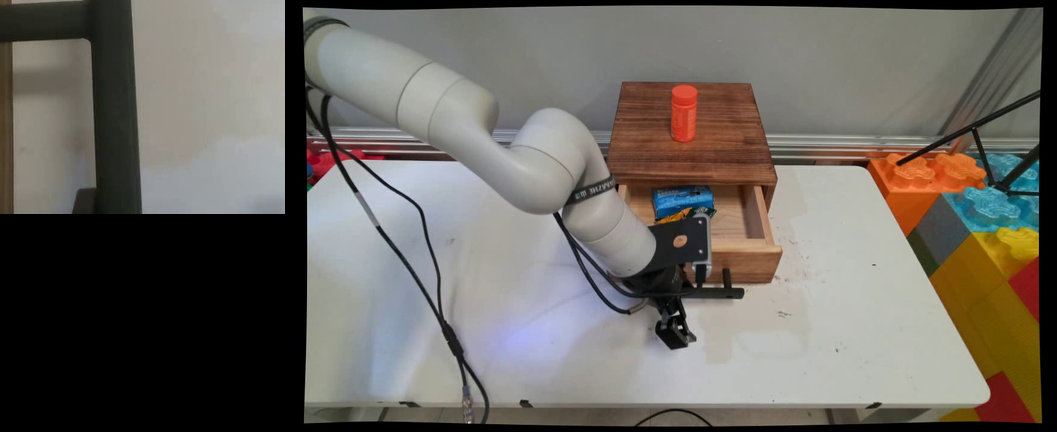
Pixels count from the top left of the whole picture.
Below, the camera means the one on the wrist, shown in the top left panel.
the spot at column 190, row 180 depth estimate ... 9.8 inches
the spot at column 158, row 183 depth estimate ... 9.8 inches
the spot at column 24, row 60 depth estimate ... 10.2 inches
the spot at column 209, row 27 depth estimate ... 10.3 inches
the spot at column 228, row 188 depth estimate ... 9.8 inches
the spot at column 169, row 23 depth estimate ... 10.3 inches
